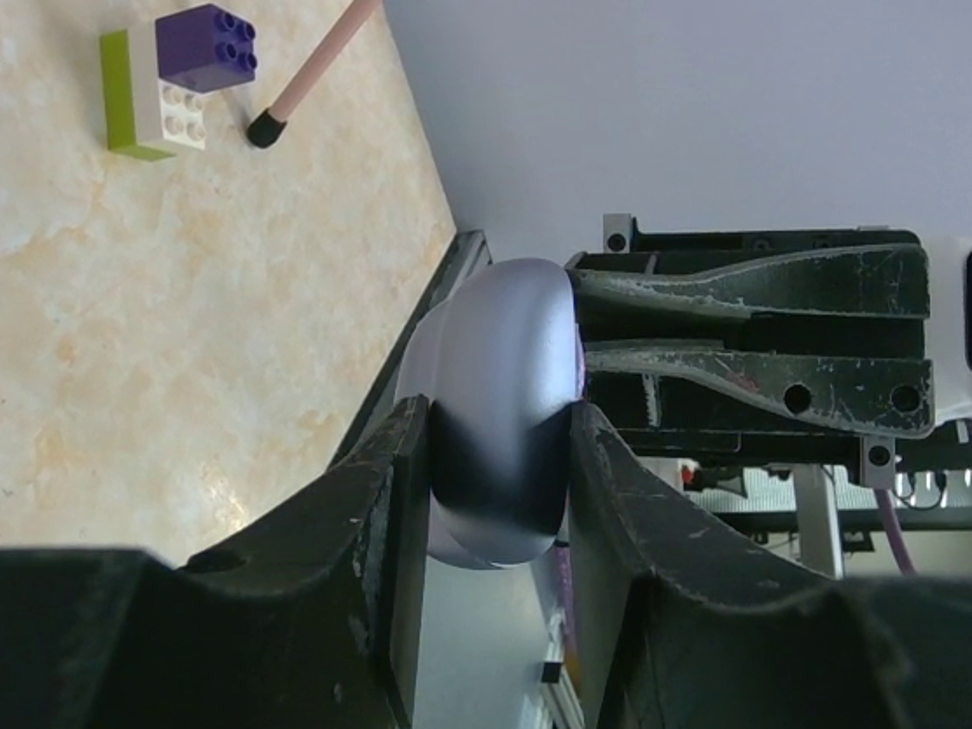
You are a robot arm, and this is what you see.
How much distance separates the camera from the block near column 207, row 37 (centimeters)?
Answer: about 38.6 centimeters
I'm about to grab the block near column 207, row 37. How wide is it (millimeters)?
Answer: about 49 millimeters
